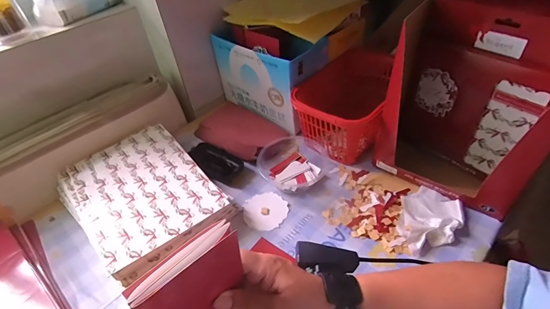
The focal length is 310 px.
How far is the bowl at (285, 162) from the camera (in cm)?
53.5
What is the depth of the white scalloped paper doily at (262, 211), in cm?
48.6
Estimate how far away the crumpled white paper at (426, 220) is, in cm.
43.7
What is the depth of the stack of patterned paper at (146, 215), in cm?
49.9
